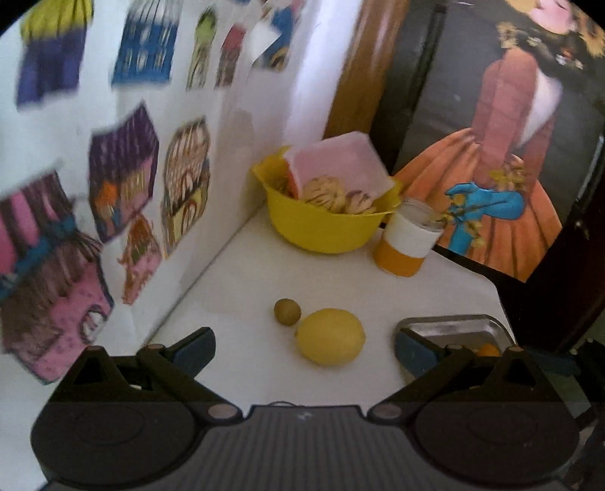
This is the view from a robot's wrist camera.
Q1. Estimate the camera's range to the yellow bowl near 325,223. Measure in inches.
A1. That's 13.1 in.

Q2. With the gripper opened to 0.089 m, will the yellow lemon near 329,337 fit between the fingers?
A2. Yep.

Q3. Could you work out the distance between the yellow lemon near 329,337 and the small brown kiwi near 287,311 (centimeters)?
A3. Roughly 6.1 cm.

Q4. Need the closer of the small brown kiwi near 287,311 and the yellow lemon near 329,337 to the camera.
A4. Closer: the yellow lemon

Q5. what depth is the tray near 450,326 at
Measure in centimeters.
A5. Roughly 33.1 cm from the viewpoint.

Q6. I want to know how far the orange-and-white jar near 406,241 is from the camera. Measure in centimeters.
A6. Around 37.3 cm.

